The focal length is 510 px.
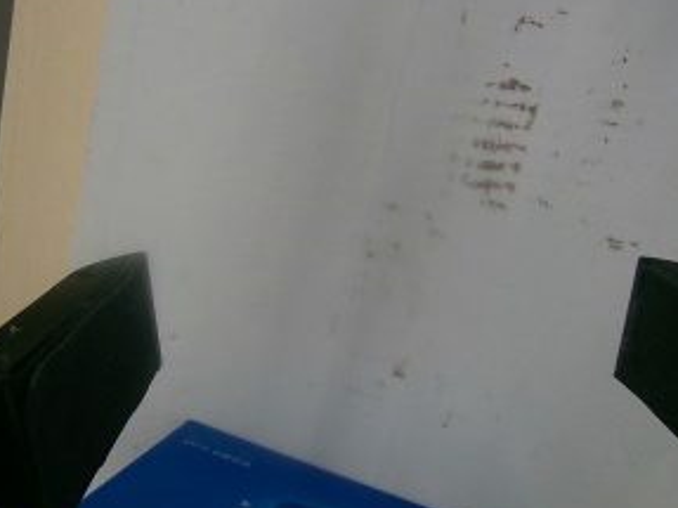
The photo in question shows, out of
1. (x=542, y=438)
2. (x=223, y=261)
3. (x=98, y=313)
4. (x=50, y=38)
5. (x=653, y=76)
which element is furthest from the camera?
(x=50, y=38)

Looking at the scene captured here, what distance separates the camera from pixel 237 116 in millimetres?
324

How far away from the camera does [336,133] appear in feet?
1.018

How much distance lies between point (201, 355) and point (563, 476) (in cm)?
23.9

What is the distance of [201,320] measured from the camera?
0.346 metres

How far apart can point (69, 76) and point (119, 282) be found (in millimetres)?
348

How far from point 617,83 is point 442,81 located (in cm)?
9.2

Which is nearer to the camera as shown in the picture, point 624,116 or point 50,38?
point 624,116

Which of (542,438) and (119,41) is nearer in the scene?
(542,438)

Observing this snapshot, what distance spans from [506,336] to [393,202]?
103mm

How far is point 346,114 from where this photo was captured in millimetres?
308

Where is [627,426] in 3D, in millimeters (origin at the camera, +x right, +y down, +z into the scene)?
(164, 98, 291)

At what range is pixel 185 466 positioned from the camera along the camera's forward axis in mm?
303

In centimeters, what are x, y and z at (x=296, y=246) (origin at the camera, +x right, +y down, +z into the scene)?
(-2.7, -0.4, 32.4)

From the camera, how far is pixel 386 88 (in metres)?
0.301

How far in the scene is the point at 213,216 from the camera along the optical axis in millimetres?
335

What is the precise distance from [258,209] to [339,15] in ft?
0.412

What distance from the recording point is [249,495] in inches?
11.46

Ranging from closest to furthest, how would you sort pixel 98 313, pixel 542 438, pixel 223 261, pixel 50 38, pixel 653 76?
pixel 98 313
pixel 653 76
pixel 542 438
pixel 223 261
pixel 50 38

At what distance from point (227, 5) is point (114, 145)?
0.119 m

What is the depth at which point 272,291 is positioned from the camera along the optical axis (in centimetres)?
33.1

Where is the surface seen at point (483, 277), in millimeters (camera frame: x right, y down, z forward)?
(84, 14, 300)
